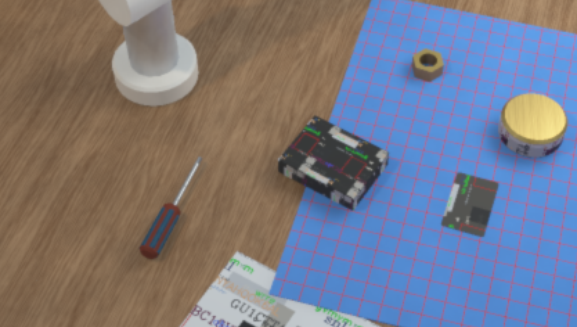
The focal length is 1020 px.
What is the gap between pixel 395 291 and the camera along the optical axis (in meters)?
1.184

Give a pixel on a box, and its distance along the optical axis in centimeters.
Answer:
(334,162), 126.4 centimeters

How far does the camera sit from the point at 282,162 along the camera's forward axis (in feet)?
4.157

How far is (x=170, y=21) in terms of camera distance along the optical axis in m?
1.296

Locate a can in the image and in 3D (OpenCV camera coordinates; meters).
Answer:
[532,125], at (0.309, -0.048, 1.287)

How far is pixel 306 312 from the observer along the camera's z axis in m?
1.171

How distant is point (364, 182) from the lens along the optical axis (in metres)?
1.245

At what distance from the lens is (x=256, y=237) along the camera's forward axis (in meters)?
1.234

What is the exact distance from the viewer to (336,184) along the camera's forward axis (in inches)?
48.94
